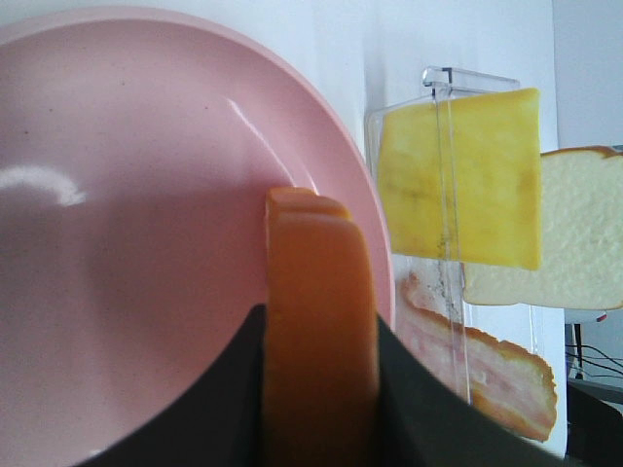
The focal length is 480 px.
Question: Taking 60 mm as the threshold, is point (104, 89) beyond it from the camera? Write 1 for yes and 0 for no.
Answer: 1

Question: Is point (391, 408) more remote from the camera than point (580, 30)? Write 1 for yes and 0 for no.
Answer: 0

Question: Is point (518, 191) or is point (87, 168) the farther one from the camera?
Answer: Point (518, 191), it's more distant.

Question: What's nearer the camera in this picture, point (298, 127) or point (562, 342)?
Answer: Point (298, 127) is closer.

